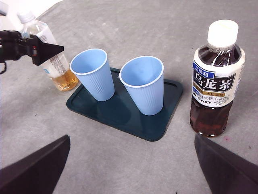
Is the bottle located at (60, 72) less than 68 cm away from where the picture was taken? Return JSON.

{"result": true}

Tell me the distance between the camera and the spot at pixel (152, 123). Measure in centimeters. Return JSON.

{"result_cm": 37.9}

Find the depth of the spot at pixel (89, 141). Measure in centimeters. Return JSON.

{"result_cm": 39.1}

